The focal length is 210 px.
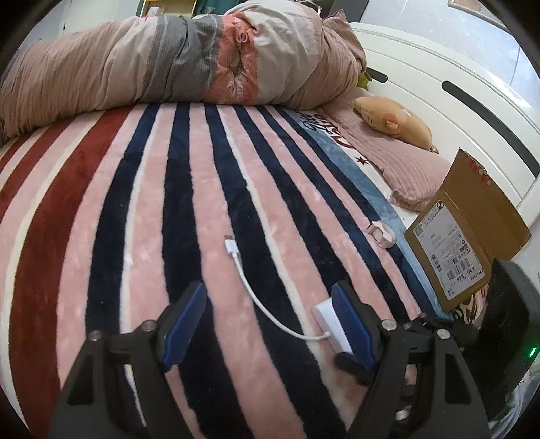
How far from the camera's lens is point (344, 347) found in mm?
138

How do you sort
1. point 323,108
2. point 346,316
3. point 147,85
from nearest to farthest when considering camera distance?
point 346,316
point 147,85
point 323,108

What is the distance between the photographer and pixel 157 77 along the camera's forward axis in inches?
11.77

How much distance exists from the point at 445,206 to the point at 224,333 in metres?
0.310

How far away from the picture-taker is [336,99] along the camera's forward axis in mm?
557

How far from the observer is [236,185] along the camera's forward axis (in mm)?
247

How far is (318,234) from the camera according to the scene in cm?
23.3

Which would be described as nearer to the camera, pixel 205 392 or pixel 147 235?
pixel 205 392

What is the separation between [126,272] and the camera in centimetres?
13.7

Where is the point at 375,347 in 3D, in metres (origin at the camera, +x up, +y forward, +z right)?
(-0.046, 0.064, 0.041)

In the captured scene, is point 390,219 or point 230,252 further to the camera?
point 390,219

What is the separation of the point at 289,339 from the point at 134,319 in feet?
0.391

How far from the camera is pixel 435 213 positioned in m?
0.232

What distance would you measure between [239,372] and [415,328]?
0.152 m

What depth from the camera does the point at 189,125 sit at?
33.2cm

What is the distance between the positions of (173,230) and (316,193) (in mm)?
196

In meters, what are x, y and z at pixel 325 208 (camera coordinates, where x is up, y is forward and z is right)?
(0.027, 0.270, 0.075)
